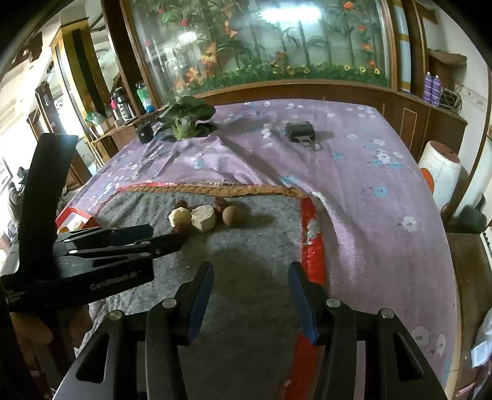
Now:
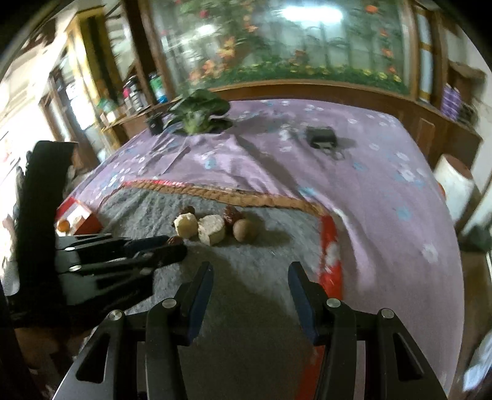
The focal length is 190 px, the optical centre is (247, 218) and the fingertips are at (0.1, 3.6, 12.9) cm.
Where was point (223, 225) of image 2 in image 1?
[213, 212]
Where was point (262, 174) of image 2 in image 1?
[247, 168]
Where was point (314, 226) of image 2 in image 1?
[295, 207]
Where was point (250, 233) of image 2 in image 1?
[238, 218]
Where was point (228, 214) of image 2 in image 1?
[217, 203]
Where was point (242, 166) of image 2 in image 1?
[228, 163]
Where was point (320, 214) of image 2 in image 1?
[300, 196]
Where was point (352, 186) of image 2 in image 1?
[331, 172]
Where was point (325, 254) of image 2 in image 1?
[306, 230]
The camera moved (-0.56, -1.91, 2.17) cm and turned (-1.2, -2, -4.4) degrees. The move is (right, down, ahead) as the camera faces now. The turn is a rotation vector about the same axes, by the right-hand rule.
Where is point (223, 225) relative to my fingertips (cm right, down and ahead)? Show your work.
In image 1: (213, 212)
Lens distortion: small
Corrected for the turn = (213, 212) rotated by (1.2, 2, 4.4) degrees = (220, 206)
Disparity in y = 206 − 225 = -19 px
Pixels from centre = 206 − 218 = -12 px
Depth = (focal length × move down − pixels from centre × move ahead) / disparity = (190 × (-1.91) − (-12) × 2.17) / (-19) = (-362.9 − (-26.04)) / (-19) = -336.86 / (-19) = 17.7 cm
Right of the camera = (x − centre x) × depth / focal length = (223 − 247) × 17.7 / 190 = -2.2 cm
Down from the camera = (y − centre y) × depth / focal length = (225 − 218) × 17.7 / 190 = 0.7 cm
Offset = (right, down, depth) − fingertips = (-2.2, 0.7, 17.7) − (0.1, 3.6, 12.9) = (-2.3, -2.9, 4.8) cm
Would closing now pinch that exact spot? no
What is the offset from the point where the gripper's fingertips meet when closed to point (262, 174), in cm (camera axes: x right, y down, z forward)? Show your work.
In image 1: (247, 168)
Lens distortion: small
Corrected for the turn = (247, 168) rotated by (1.2, 2, 4.4) degrees = (258, 164)
Disparity in y = 164 − 174 = -10 px
Pixels from centre = 164 − 218 = -54 px
Depth = (focal length × move down − pixels from centre × move ahead) / disparity = (190 × (-1.91) − (-54) × 2.17) / (-10) = (-362.9 − (-117.18)) / (-10) = -245.72 / (-10) = 24.6 cm
Right of the camera ≈ 2.0 cm
Down from the camera ≈ -5.9 cm
Offset = (right, down, depth) − fingertips = (2.0, -5.9, 24.6) − (0.1, 3.6, 12.9) = (1.9, -9.5, 11.7) cm
Would closing now pinch that exact spot? no
